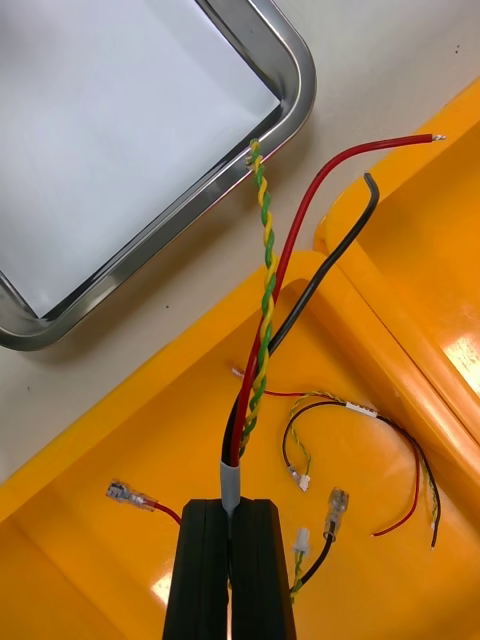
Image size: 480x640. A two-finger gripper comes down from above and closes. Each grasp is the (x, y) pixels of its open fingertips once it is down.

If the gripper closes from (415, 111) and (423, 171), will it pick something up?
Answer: Yes

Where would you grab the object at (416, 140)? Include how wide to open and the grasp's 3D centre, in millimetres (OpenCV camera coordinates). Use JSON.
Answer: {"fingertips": [[418, 114], [419, 170]], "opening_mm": 26, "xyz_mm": [91, -86, 190]}

